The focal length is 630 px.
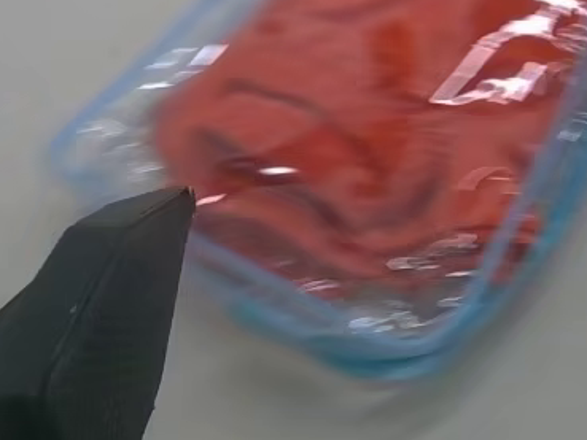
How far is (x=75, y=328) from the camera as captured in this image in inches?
2.54

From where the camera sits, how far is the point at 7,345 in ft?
0.208

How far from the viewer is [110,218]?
0.269 ft

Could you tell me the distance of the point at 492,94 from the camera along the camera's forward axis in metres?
0.250

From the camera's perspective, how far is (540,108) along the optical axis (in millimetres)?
242

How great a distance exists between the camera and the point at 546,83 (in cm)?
24.8

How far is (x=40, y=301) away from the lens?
2.65 inches

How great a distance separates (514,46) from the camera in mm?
261

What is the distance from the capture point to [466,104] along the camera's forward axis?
0.250 metres
